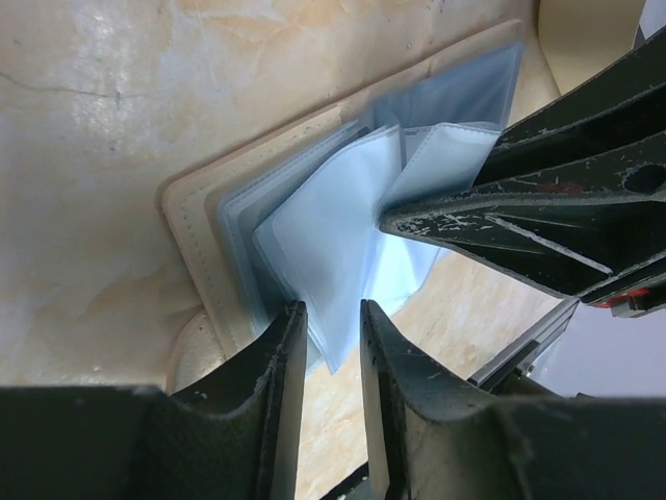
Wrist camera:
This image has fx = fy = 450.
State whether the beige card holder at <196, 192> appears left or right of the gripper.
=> left
